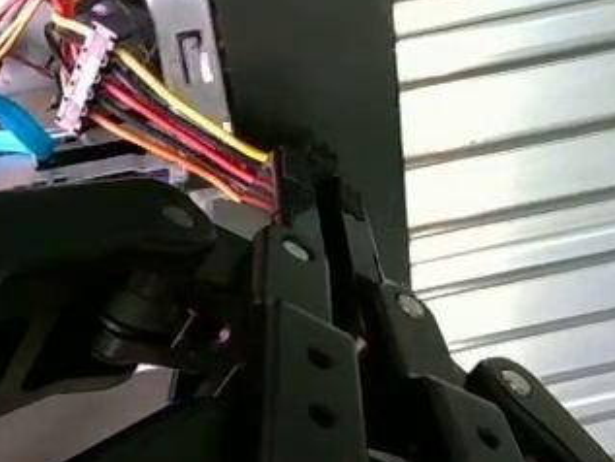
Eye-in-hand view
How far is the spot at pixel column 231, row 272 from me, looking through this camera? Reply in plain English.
In camera coordinates, the spot at pixel column 231, row 272 has a depth of 117 millimeters.

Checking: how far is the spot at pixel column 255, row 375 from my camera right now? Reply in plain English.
The camera is separated from the spot at pixel column 255, row 375 by 88 millimeters.

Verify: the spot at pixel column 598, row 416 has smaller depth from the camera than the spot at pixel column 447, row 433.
No.

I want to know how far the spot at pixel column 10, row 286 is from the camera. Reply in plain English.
From the lens, the spot at pixel column 10, row 286 is about 85 millimeters away.

